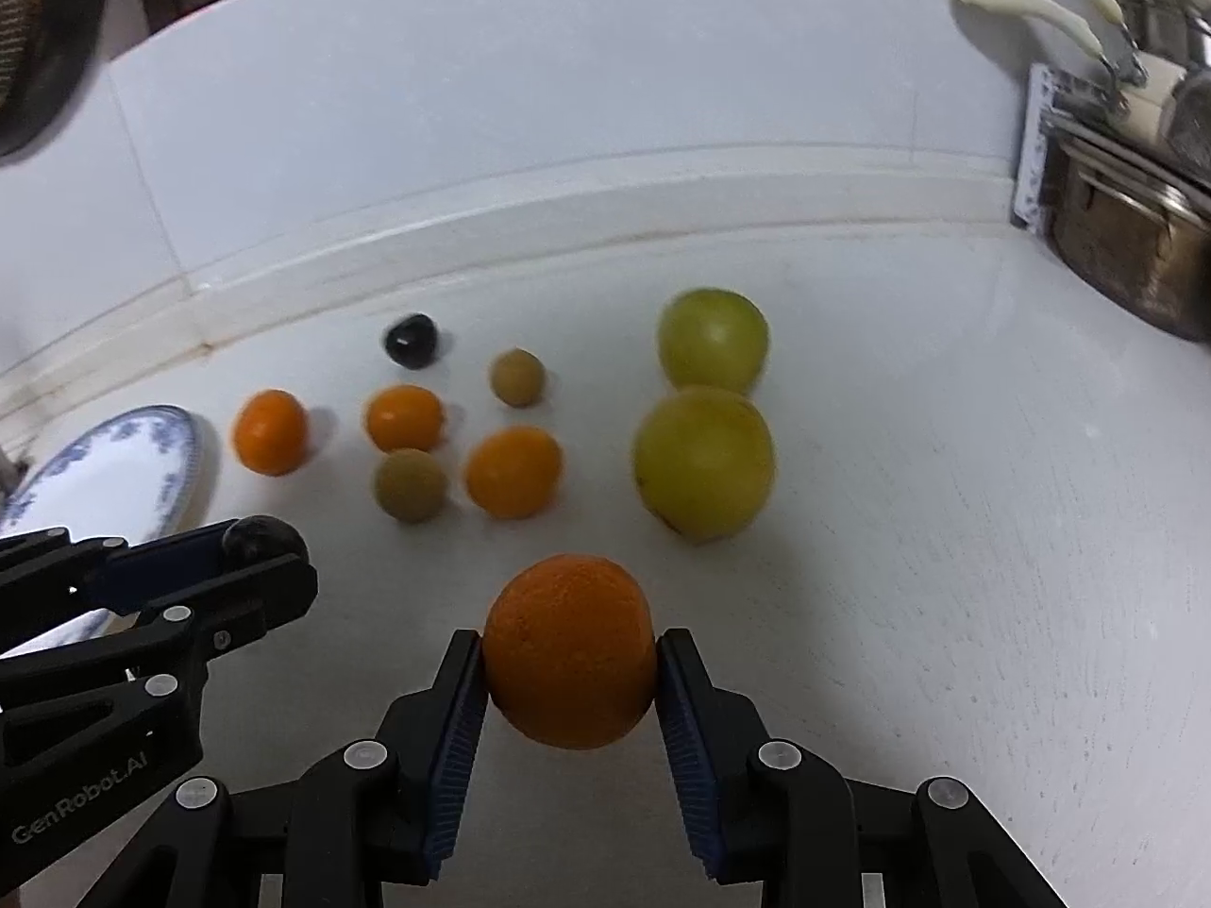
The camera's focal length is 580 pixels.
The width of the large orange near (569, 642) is 3 centimetres.
